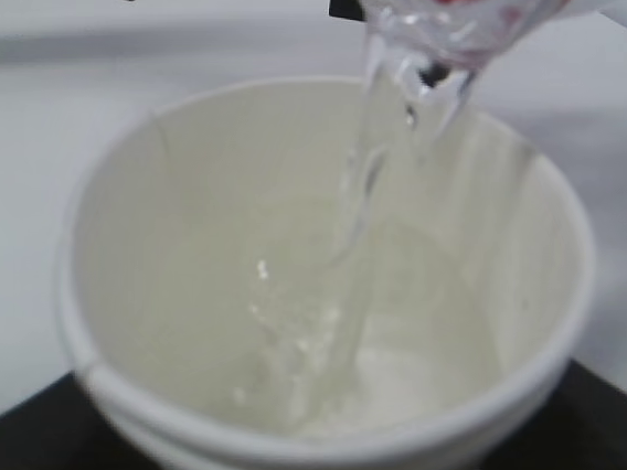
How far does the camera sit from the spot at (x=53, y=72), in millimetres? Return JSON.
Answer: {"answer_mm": 394}
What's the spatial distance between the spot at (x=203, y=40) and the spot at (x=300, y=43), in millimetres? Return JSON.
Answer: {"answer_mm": 82}
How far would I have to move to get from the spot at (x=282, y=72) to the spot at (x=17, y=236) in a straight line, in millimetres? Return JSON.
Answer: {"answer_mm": 230}
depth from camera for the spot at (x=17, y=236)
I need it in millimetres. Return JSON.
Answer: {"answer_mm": 255}
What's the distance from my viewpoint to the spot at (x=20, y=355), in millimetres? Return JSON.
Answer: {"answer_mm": 204}
